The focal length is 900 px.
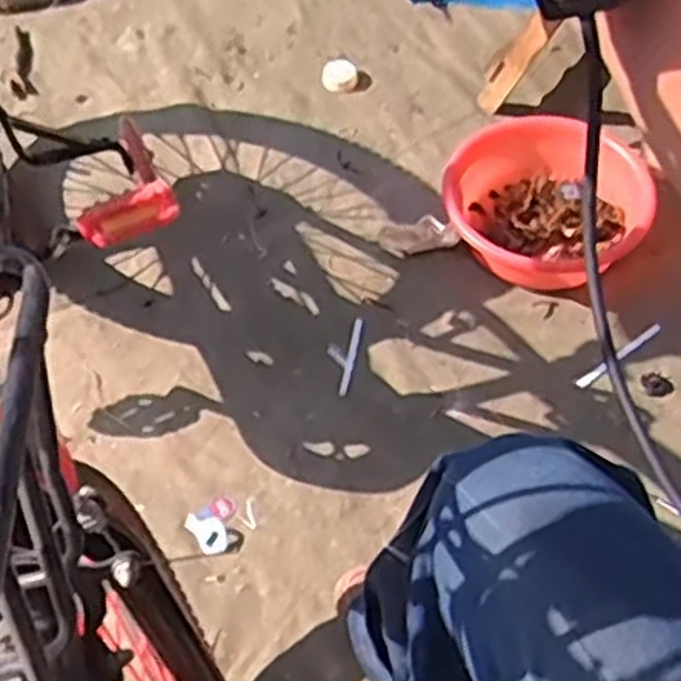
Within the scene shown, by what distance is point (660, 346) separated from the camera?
1183mm

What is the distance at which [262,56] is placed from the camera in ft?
4.99

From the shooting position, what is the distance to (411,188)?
129.3 cm

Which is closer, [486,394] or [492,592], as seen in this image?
[492,592]

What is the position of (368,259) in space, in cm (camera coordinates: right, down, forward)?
(3.9, -10.8, 121.7)

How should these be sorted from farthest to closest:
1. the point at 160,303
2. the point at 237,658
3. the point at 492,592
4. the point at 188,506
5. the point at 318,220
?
the point at 318,220, the point at 160,303, the point at 188,506, the point at 237,658, the point at 492,592

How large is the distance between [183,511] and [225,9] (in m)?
0.93

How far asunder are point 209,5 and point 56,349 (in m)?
0.72

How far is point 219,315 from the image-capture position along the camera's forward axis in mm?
1170

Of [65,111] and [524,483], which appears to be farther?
[65,111]

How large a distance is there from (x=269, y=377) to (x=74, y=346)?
24.7 centimetres

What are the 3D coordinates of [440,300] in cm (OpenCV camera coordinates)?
(12.8, -5.0, 114.6)

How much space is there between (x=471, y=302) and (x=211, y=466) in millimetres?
382

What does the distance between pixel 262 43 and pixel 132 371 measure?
26.06 inches

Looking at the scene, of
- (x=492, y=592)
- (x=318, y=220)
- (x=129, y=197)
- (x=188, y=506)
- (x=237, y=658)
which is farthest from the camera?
(x=318, y=220)

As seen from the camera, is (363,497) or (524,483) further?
(363,497)

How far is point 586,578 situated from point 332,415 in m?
0.67

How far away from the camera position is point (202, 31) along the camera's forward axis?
1559 mm

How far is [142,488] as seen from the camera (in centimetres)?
104.4

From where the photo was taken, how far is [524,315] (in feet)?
3.72

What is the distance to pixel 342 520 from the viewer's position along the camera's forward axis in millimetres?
1028

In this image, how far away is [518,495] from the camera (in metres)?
0.47

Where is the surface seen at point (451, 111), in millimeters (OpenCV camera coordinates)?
(171, -348, 1384)
